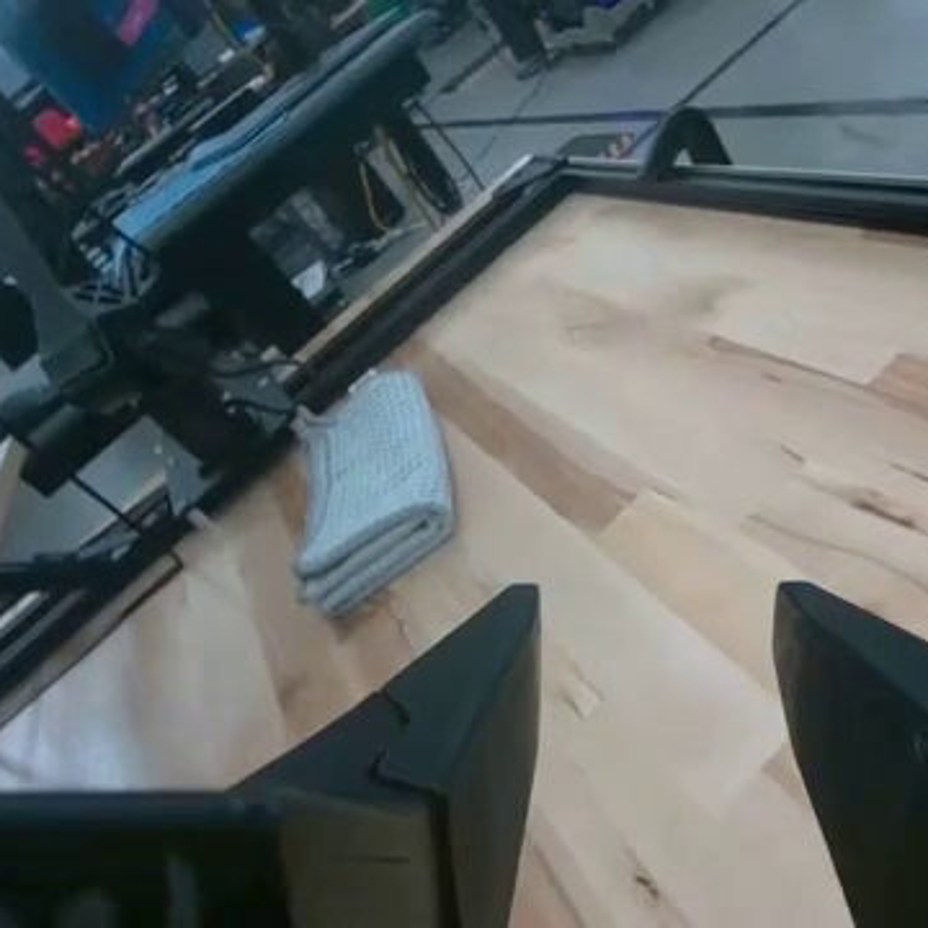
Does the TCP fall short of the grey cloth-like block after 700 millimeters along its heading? No.
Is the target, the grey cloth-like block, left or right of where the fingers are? Left.
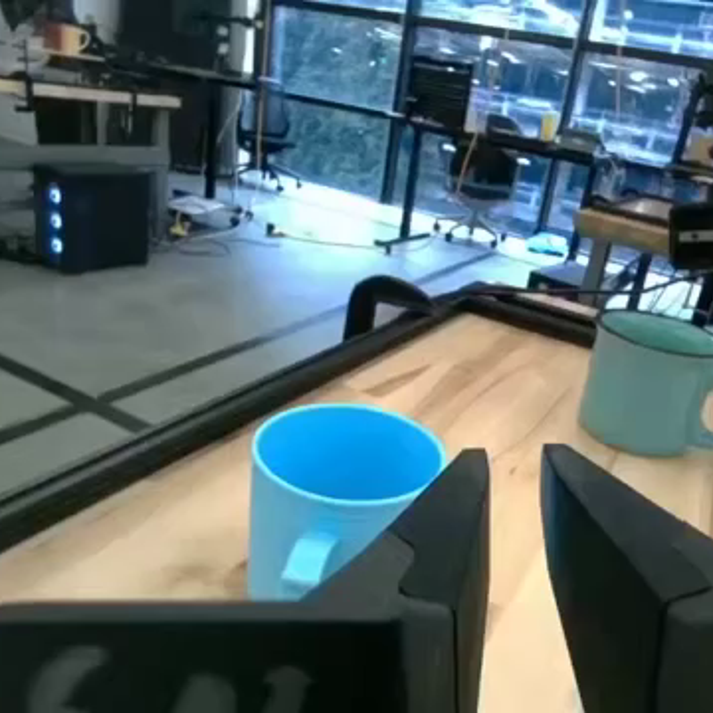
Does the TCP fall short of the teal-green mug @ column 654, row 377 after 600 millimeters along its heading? No.
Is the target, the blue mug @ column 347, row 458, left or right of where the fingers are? Left.
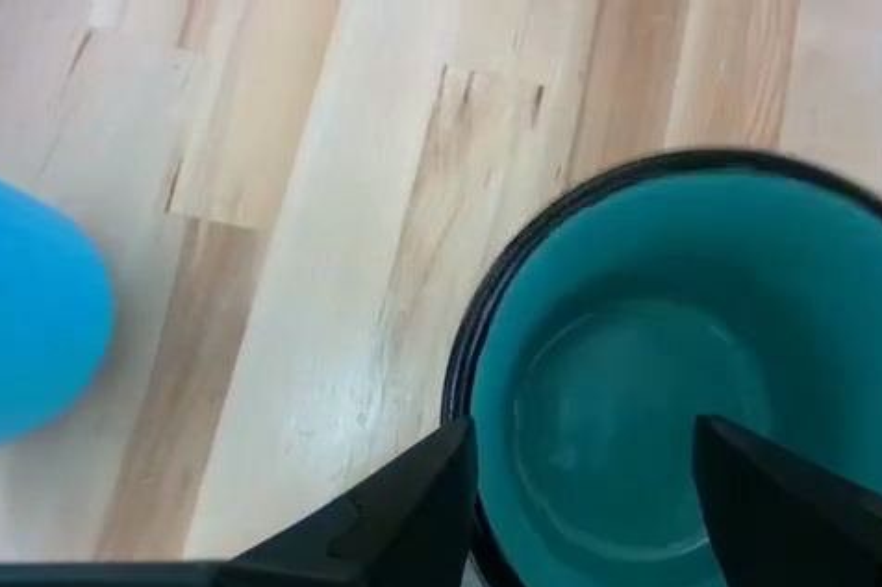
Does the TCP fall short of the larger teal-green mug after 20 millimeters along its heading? Yes.
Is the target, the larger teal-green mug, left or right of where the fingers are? Right.
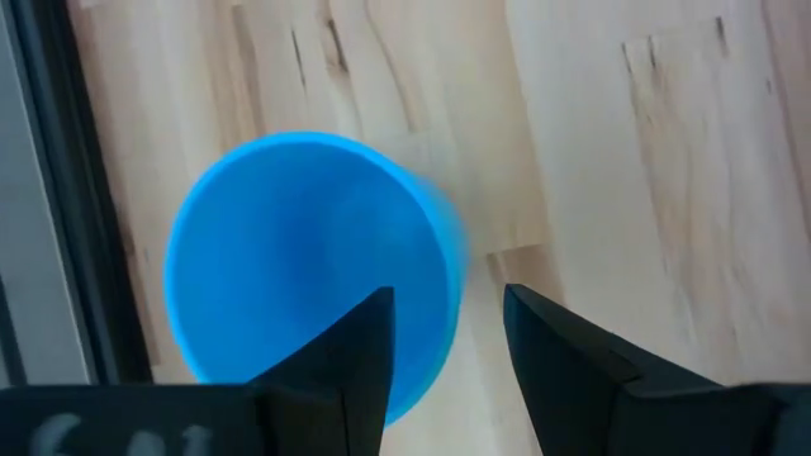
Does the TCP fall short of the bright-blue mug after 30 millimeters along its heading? Yes.
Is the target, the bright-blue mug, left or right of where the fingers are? Left.
